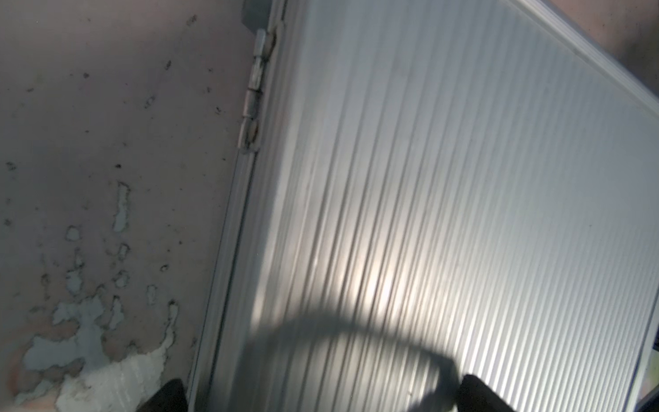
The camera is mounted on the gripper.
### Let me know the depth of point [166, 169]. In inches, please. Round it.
4 in from the camera.

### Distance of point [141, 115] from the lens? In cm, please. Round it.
About 10 cm.

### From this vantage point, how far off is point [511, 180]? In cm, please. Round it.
Maybe 10 cm.

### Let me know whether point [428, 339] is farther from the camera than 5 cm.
yep

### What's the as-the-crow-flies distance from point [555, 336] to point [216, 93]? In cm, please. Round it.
roughly 15 cm

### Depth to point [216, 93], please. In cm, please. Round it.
I'd say 11 cm.

